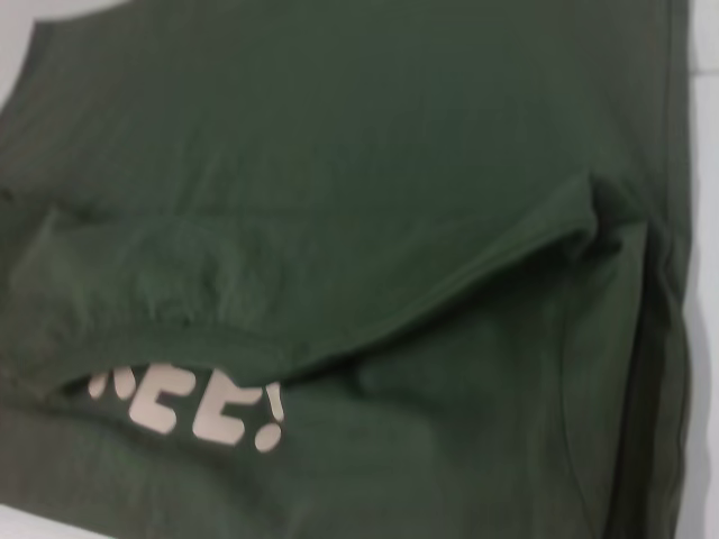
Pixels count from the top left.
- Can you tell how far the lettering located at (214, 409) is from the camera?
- It's 326 millimetres away.
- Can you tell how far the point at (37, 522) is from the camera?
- It's 337 millimetres away.
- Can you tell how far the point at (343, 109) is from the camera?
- It's 391 millimetres away.
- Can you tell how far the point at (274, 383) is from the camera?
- It's 319 millimetres away.
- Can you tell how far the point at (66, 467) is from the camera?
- It's 347 millimetres away.
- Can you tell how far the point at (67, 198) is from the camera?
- It's 459 millimetres away.
